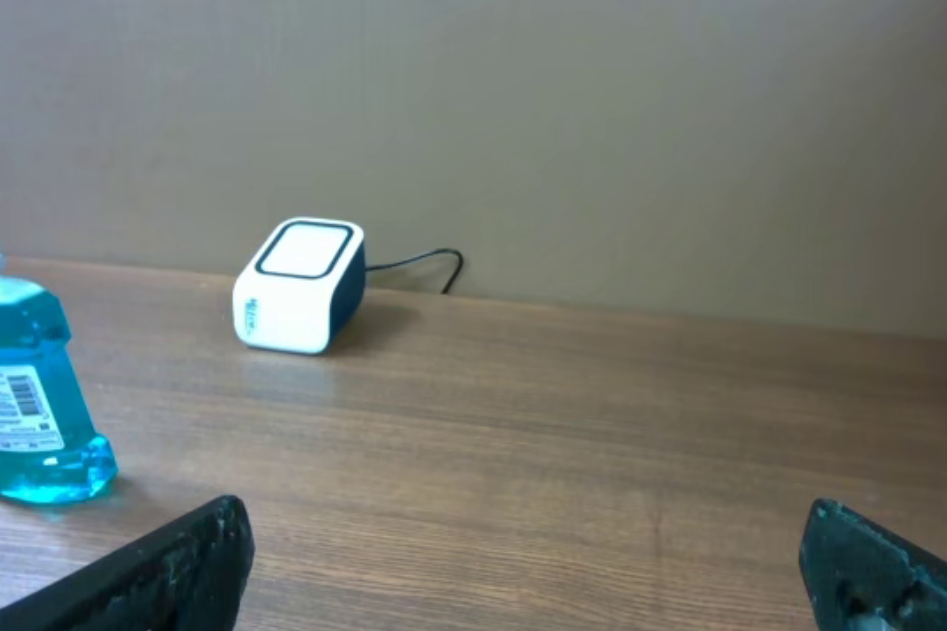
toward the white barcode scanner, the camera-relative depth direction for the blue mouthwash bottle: farther
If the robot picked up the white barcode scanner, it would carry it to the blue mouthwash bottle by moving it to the left in the frame.
